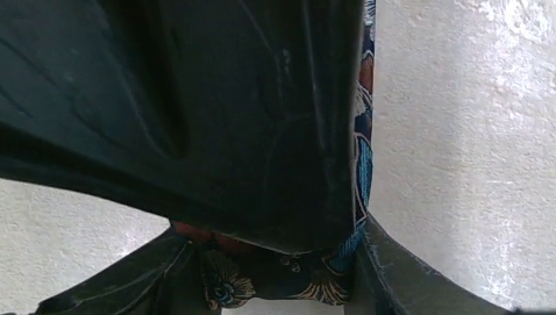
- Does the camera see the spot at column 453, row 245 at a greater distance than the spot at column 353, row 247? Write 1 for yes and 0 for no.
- 1
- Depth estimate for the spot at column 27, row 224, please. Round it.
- 17cm or so.
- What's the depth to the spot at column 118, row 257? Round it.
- Roughly 17cm from the viewpoint.
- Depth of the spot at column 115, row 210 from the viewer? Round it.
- About 16cm.
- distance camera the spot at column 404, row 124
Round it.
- It's about 15cm away.
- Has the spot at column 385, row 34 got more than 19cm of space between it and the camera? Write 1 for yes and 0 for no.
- 0
